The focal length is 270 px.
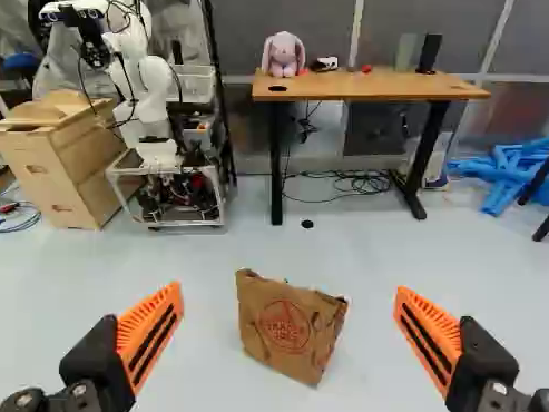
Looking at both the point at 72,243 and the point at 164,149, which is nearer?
the point at 164,149

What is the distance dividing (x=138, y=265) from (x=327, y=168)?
4.588 ft

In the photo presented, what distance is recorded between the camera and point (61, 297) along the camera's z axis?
4.008 ft

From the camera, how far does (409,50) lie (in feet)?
4.756

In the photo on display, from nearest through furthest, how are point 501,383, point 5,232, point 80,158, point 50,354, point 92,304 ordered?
point 501,383 → point 50,354 → point 92,304 → point 80,158 → point 5,232

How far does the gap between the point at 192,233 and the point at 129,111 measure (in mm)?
654

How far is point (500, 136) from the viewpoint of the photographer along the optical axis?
1.960m

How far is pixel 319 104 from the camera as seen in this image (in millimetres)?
1751

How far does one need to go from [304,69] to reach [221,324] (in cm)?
139.6

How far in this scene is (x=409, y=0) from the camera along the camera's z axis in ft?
4.918

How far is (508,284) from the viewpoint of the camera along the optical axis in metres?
1.156

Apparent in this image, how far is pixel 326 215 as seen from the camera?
5.341ft

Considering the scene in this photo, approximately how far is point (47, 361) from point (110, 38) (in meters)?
1.169

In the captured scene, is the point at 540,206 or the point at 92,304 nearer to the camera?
the point at 92,304

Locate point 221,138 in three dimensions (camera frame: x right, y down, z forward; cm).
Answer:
(-29.2, -36.3, 153.5)

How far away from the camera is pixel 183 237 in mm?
1501

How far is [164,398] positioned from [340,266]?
891 millimetres

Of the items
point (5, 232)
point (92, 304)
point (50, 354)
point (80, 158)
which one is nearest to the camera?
point (50, 354)

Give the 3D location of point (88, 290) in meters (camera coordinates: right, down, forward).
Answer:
(-0.862, 0.395, 1.252)

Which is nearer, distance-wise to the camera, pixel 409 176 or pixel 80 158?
pixel 80 158

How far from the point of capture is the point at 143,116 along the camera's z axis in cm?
122.9

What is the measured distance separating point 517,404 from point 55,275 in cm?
172.6

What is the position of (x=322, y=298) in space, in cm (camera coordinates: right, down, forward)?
(14.6, 28.7, 78.7)
